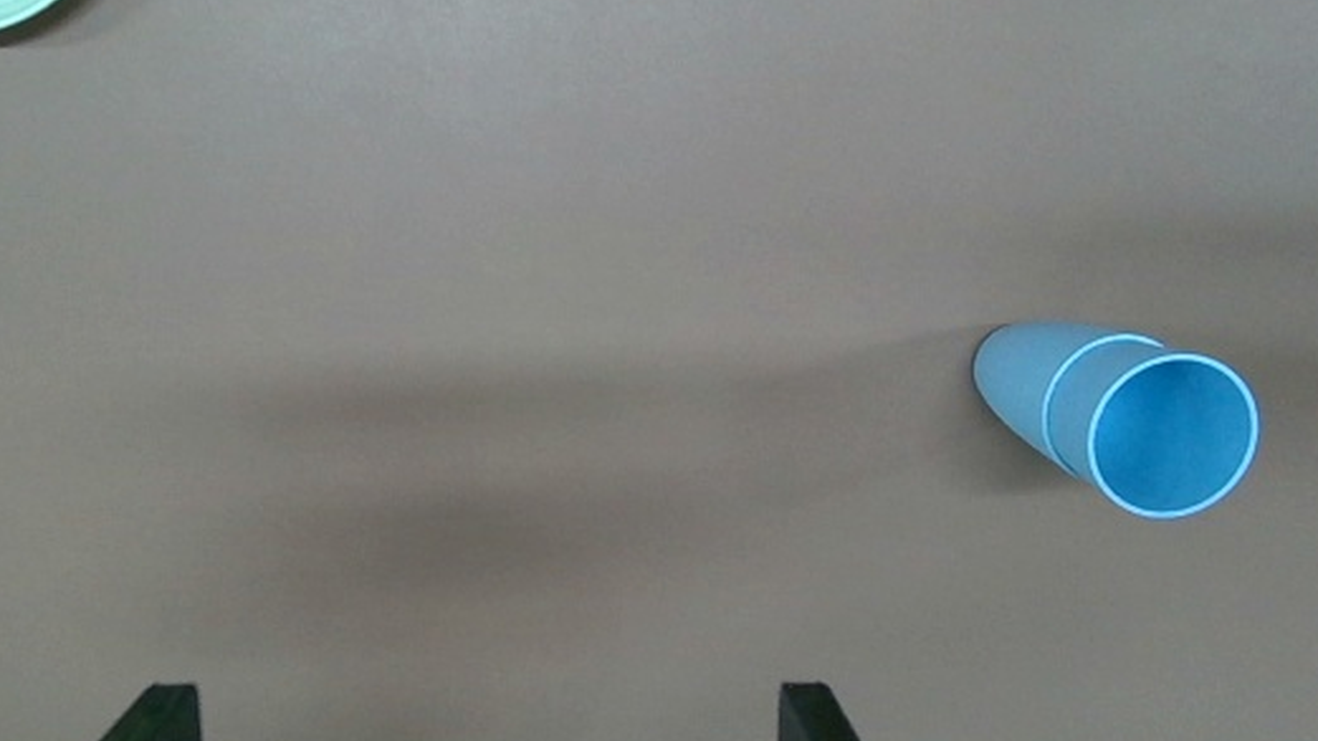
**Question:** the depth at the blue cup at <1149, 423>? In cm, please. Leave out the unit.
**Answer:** 51.8

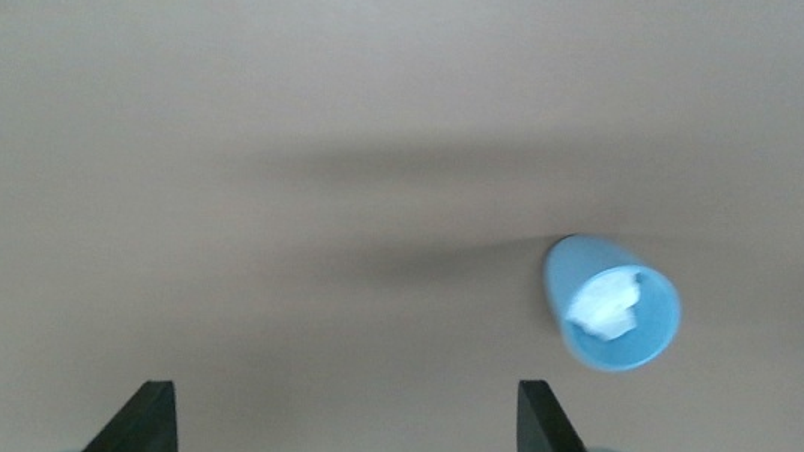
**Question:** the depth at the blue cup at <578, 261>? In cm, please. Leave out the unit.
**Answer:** 44.0

